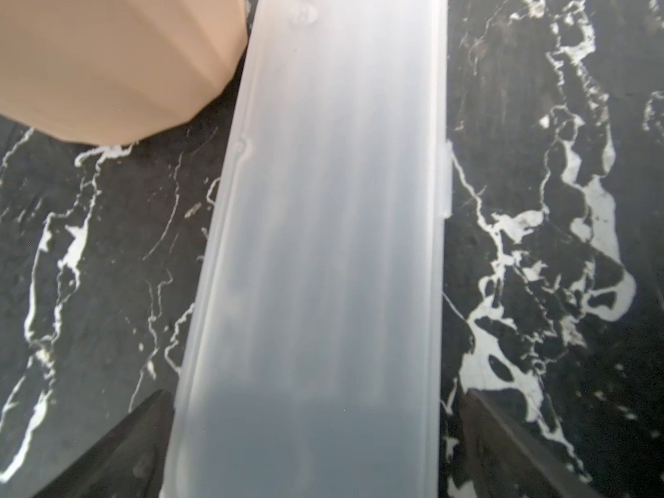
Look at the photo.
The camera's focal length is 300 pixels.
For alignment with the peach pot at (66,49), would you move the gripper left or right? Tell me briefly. Left, I think.
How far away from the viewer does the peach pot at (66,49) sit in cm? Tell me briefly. Roughly 7.0 cm.
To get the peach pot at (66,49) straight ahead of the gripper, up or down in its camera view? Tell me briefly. Up from the camera's view.
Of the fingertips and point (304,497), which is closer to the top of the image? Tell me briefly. The fingertips are nearer the top of the image than point (304,497).
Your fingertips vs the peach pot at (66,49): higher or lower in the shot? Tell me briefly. In the shot, the fingertips appear lower than the peach pot at (66,49).
